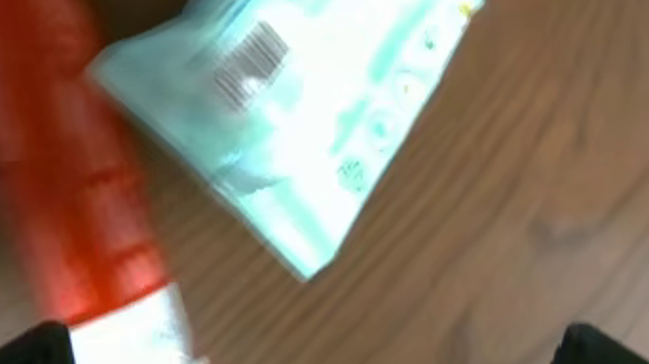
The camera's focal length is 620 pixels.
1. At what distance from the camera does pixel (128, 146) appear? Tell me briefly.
Depth: 15.7cm.
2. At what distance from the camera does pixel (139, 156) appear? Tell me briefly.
Depth: 16.1cm.
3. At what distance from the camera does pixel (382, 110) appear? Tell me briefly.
Depth: 18.7cm.
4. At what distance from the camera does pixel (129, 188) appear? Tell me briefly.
Depth: 15.0cm.
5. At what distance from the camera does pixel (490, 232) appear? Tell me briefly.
Depth: 24.5cm.
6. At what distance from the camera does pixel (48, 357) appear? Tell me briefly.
Depth: 9.1cm.
